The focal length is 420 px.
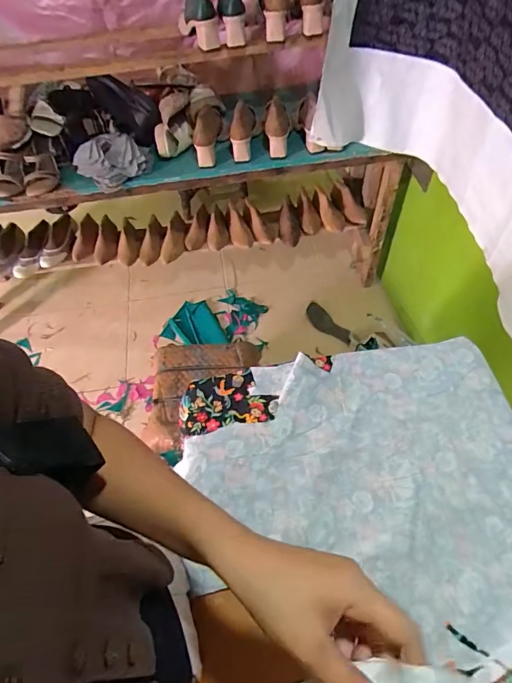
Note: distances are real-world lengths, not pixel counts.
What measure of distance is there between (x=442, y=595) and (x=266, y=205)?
1675 mm

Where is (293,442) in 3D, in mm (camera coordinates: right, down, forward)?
(53, 142, 592)

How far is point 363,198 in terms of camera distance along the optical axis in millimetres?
1487

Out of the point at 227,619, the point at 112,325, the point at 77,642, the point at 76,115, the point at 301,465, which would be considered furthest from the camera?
the point at 112,325

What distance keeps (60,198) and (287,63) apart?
0.906 meters

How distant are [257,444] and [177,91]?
0.996m

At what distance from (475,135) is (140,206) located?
4.118ft

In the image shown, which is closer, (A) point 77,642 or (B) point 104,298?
(A) point 77,642

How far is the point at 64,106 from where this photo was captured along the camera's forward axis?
1.190 meters

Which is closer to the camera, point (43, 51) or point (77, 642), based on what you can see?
point (77, 642)

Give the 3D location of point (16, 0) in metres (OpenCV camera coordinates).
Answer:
(-0.616, -0.877, 1.084)

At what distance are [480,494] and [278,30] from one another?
1.107 metres

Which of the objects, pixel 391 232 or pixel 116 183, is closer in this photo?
pixel 116 183

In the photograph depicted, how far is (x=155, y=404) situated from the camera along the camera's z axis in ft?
3.699

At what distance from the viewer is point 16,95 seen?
1.142m

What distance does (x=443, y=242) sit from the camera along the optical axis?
1302 mm

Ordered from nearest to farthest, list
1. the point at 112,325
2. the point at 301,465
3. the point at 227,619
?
the point at 227,619, the point at 301,465, the point at 112,325

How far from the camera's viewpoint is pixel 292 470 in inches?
22.28

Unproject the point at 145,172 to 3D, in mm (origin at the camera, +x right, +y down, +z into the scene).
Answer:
(-298, -453, 1130)

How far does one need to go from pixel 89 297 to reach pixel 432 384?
142.9cm

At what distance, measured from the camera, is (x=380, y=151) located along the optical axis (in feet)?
3.791

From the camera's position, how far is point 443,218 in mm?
1262

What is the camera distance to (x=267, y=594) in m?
0.249
